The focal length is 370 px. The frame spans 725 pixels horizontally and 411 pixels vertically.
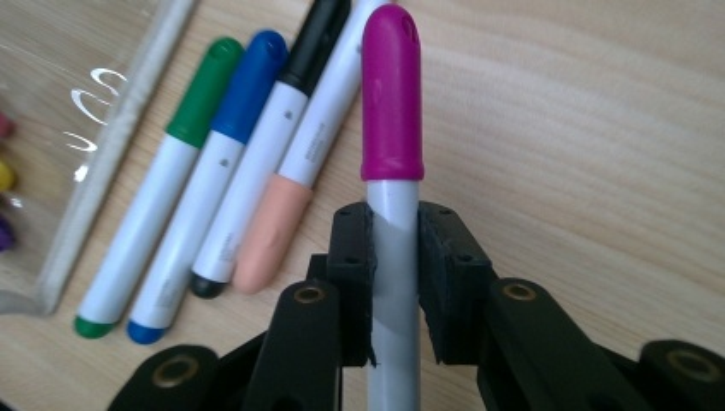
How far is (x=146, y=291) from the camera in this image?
145 millimetres

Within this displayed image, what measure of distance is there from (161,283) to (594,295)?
0.165 m

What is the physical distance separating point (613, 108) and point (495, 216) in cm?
6.2

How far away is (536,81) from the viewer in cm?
14.8

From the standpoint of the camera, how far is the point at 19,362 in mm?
164

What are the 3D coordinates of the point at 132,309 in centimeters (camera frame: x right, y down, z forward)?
(-9.9, 4.5, 15.9)

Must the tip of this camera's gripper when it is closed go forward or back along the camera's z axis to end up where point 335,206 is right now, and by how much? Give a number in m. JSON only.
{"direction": "forward", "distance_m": 0.040}

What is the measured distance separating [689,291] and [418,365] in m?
0.110

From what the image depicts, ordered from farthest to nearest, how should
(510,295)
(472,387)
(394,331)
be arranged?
(472,387)
(394,331)
(510,295)

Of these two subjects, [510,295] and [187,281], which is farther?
[187,281]

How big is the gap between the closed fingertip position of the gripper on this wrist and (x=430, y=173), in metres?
0.045

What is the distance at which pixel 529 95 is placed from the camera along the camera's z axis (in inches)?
5.80

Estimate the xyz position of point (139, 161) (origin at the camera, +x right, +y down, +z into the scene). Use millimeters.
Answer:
(-100, -20, 166)

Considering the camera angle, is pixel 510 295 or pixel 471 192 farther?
pixel 471 192

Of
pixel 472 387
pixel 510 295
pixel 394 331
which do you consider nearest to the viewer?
pixel 510 295

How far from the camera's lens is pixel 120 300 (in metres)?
0.151

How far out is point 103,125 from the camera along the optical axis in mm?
169

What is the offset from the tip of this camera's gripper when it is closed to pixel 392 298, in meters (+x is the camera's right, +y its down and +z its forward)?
(-0.001, 0.017, -0.017)

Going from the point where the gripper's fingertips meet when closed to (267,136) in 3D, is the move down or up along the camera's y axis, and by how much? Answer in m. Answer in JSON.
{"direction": "up", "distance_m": 0.034}

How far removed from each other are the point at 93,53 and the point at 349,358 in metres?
0.189

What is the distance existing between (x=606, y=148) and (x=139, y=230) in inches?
7.34

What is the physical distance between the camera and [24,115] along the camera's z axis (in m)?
0.175

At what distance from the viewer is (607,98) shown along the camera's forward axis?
143mm

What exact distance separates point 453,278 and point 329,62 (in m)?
0.107

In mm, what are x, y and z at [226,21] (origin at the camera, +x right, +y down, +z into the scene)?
(-61, -83, 167)

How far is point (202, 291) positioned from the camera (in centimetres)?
14.4
